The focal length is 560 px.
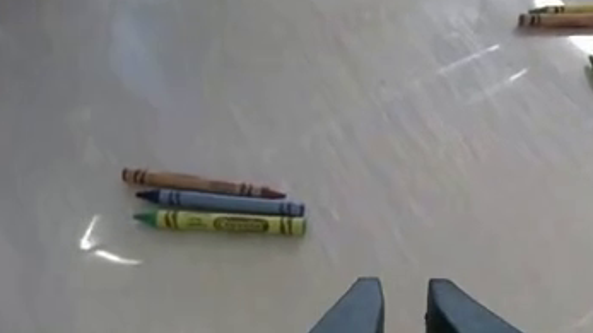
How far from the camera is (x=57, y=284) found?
286 mm

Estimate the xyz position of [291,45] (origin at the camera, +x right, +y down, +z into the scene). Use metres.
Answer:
(-0.002, -0.081, 0.384)

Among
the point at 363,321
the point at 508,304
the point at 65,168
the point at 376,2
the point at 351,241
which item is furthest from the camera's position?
the point at 376,2

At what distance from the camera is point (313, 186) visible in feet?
1.01

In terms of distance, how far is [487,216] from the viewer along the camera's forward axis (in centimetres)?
28.6

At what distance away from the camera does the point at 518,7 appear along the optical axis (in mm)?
389

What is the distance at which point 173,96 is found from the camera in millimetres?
362

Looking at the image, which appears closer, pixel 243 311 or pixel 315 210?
pixel 243 311

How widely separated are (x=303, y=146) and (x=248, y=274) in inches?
3.43

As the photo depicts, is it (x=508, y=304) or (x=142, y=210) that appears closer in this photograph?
(x=508, y=304)

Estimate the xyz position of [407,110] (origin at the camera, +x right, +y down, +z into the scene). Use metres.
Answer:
(0.069, -0.034, 0.338)

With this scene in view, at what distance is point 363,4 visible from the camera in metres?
0.41

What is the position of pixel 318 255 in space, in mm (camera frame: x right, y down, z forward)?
(12, 46, 281)

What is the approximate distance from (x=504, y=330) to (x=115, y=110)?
12.62 inches

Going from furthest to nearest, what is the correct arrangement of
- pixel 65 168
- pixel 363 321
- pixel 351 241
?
pixel 65 168, pixel 351 241, pixel 363 321

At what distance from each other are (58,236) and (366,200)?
16.4 cm

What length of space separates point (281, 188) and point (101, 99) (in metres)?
0.14

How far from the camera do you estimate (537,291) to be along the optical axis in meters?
0.26

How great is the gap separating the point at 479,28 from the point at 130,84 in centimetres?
23.5

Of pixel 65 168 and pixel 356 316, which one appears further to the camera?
pixel 65 168

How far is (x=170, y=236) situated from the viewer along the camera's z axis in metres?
0.30

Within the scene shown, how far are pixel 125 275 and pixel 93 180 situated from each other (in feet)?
0.22

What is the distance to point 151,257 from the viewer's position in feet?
0.95
